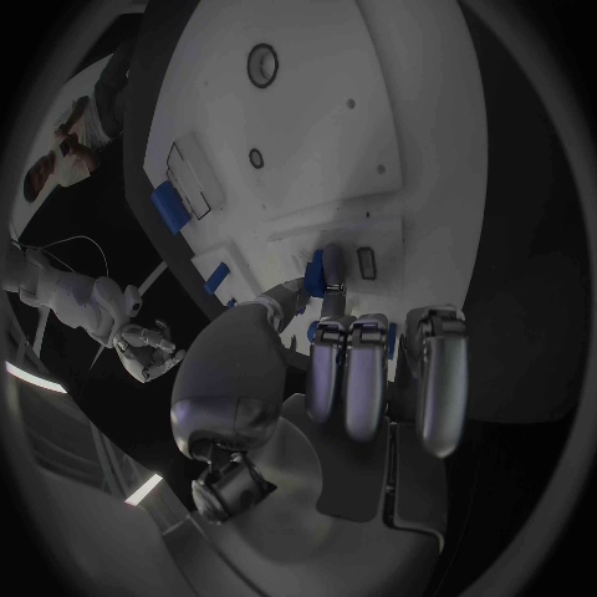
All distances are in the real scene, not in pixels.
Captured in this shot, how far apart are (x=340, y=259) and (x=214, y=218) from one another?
0.163 meters

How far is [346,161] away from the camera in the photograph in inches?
3.17

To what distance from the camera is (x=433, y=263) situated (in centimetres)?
9.5

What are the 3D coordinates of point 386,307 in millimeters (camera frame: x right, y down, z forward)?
(77, 6, 144)

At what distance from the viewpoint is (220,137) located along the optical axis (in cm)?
11.0

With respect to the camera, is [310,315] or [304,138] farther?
[310,315]

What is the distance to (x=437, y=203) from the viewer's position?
0.073 m

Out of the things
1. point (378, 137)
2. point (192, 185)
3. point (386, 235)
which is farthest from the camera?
point (192, 185)

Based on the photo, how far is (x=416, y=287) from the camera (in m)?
0.114

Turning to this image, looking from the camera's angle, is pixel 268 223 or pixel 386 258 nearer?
pixel 386 258

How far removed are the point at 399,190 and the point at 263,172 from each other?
0.304 feet

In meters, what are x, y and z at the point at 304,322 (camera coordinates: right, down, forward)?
(0.004, 0.027, 0.242)

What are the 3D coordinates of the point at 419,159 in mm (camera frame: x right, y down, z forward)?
(62, -59, 65)

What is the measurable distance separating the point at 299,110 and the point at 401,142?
5.7 cm

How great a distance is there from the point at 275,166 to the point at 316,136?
1.38 inches

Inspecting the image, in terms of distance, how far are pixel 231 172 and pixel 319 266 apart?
0.106 m

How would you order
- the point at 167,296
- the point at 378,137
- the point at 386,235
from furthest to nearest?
the point at 167,296
the point at 386,235
the point at 378,137

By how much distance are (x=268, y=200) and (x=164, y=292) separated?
133.8 cm

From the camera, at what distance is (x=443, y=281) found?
9.8 centimetres

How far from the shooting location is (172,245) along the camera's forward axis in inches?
18.24

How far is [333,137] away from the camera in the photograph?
7.5 cm

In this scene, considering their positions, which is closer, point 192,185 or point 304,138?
point 304,138

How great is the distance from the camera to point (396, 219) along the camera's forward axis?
89mm
